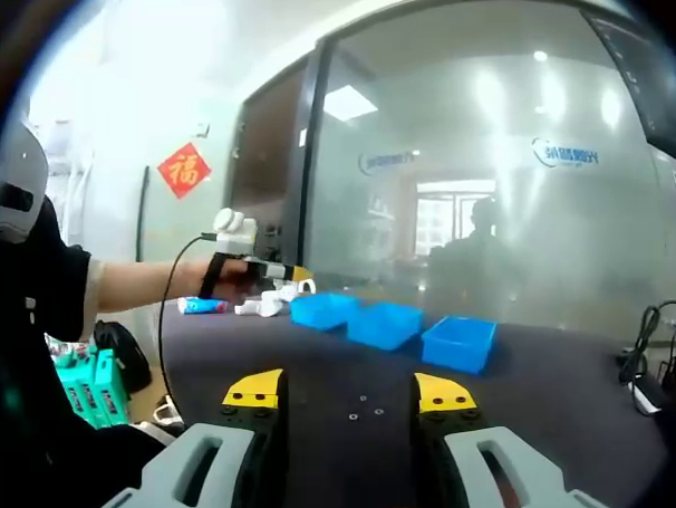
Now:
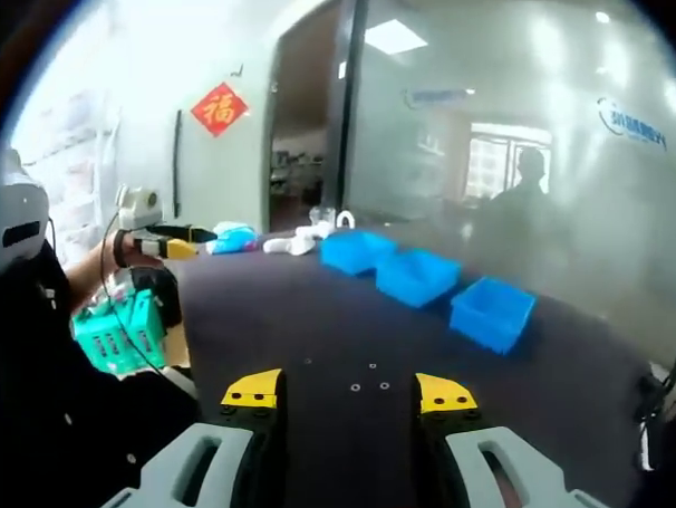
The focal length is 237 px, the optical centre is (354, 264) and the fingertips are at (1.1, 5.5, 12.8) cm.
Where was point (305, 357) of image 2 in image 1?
[299, 398]
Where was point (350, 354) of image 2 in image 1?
[340, 391]
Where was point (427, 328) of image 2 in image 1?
[403, 365]
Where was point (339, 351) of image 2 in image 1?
[329, 390]
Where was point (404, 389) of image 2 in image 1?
[400, 399]
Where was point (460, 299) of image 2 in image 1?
[429, 334]
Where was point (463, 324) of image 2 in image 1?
[435, 356]
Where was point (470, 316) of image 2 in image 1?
[441, 345]
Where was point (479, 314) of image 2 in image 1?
[449, 342]
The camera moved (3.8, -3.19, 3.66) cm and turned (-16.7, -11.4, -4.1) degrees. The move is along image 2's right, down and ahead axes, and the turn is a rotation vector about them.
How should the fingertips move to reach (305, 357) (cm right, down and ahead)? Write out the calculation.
Same point in image 1: (299, 398)
Lens distortion: too large to triangulate
Depth by eye ~ 27.6 cm
Right of the camera ~ -6.1 cm
Down from the camera ~ 11.5 cm
Offset = (right, down, depth) - fingertips = (-6.1, 11.5, 27.6) - (1.1, 5.5, 12.8) = (-7.2, 6.0, 14.8) cm
Is that point where the fingertips would close? no
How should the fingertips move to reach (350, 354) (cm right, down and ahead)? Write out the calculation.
Same point in image 1: (340, 391)
Lens distortion: too large to triangulate
Depth by eye ~ 28.9 cm
Right of the camera ~ -0.4 cm
Down from the camera ~ 11.5 cm
Offset = (right, down, depth) - fingertips = (-0.4, 11.5, 28.9) - (1.1, 5.5, 12.8) = (-1.5, 6.0, 16.1) cm
Is that point where the fingertips would close? no
